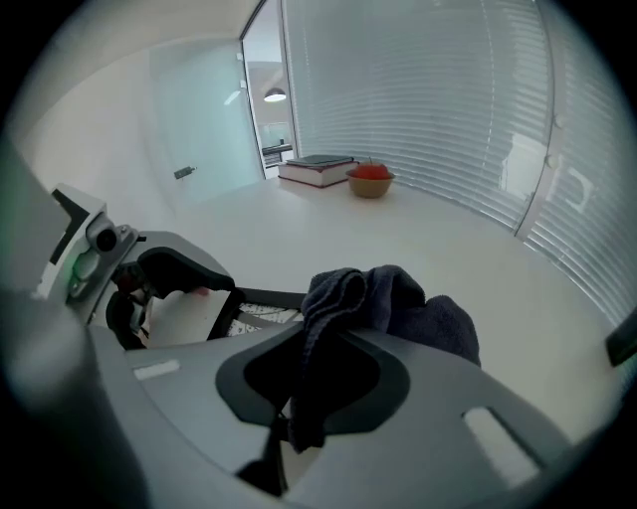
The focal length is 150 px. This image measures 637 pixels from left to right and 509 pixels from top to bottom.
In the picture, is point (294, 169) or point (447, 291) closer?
point (447, 291)

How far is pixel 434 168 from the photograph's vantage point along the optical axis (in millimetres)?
337

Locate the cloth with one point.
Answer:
(393, 299)

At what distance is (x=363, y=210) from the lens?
0.289 metres

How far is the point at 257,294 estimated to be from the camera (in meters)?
0.138

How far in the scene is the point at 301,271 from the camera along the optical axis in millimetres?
177

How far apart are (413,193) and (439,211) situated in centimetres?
11.1

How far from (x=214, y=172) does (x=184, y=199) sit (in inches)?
16.48

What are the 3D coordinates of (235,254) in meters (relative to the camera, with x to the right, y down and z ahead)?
(-0.128, 0.007, 0.213)

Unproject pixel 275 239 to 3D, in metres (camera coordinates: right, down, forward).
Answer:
(-0.070, -0.016, 0.235)

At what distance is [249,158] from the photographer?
4.852 ft

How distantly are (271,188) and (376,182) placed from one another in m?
0.333

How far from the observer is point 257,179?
1.639 meters

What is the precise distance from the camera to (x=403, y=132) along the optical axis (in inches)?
14.08

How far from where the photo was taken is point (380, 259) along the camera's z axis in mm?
182

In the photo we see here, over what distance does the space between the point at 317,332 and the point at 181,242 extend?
0.150m

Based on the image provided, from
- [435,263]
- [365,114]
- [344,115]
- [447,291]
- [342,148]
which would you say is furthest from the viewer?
[342,148]

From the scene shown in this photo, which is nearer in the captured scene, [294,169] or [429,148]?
[429,148]
